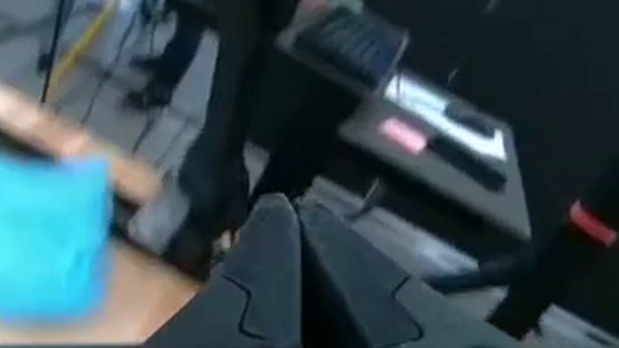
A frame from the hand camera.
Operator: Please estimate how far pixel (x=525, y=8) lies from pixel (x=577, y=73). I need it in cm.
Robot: About 31.9 cm.
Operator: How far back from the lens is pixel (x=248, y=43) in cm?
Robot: About 57.4 cm.
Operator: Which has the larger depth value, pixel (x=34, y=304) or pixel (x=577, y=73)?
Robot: Pixel (x=577, y=73).
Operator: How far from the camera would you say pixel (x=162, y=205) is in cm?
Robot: About 77.9 cm.
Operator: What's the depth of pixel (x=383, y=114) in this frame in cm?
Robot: About 113.2 cm.
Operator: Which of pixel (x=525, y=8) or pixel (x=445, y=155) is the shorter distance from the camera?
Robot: Pixel (x=445, y=155).
